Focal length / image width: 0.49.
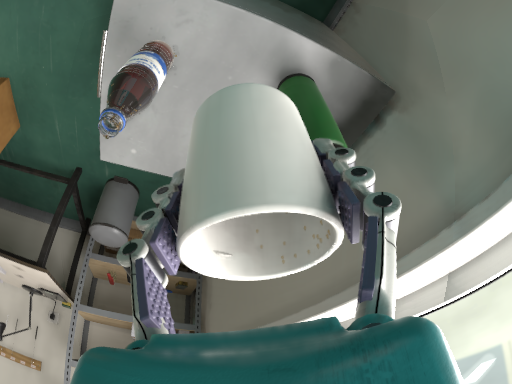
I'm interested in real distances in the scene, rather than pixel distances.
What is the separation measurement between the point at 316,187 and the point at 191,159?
62 mm

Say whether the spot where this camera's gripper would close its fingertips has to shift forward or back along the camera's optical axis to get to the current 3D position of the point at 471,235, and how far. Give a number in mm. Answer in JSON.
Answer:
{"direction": "forward", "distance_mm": 82}

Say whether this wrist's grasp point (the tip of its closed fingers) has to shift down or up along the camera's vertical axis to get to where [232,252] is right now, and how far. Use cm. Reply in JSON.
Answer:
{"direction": "down", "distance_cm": 4.5}

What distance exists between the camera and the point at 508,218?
0.213 metres

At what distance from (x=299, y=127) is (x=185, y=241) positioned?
3.22 inches

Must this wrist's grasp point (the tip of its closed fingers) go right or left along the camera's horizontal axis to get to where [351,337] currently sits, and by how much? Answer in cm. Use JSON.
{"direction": "right", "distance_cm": 1.9}

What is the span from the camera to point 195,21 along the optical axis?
1.076 ft

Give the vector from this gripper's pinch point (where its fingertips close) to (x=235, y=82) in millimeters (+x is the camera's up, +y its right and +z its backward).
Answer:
(188, -35, -273)

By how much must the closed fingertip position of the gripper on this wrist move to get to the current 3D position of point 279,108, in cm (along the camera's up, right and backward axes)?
(3.8, 1.4, 1.8)

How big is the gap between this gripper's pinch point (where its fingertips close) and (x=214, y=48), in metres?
0.324

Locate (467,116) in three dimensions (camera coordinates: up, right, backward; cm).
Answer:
(12.3, 34.6, -29.9)

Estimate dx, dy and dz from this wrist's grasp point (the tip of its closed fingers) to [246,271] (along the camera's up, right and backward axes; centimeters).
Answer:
(-5.5, -0.4, 0.2)

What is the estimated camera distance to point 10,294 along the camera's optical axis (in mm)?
1152

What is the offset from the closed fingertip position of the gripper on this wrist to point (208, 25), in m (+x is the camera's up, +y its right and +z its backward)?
(0.256, -0.074, -0.186)

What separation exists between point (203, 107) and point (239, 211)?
0.086 meters

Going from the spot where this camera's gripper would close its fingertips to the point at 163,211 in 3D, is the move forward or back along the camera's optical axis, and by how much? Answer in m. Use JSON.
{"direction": "back", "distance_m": 0.027}

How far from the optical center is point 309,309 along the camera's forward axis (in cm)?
49.2

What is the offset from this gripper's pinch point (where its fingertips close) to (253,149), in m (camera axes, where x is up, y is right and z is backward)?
(0.010, 0.000, 0.045)

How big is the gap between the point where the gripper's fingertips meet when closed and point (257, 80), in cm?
33.3

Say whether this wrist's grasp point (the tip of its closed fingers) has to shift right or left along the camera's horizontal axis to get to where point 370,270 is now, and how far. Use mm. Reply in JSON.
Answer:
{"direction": "right", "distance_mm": 34}
